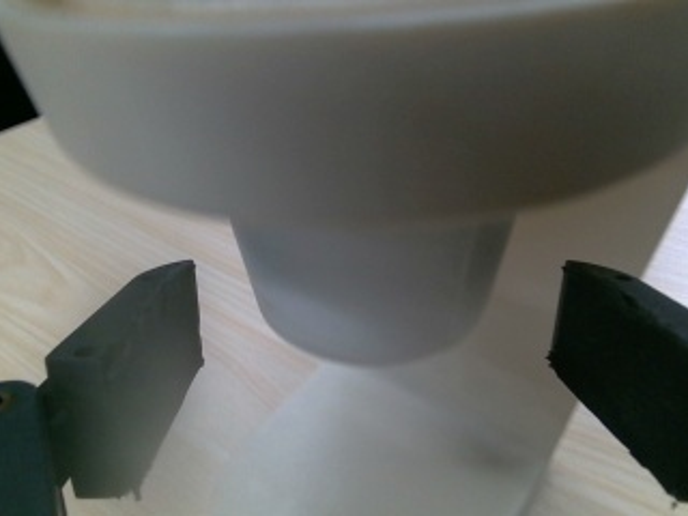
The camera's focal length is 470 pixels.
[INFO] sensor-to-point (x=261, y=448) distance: 19 centimeters
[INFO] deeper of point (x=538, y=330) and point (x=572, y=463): point (x=538, y=330)
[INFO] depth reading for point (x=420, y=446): 19 centimeters
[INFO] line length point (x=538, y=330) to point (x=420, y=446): 10 centimeters
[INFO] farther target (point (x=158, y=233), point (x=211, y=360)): point (x=158, y=233)
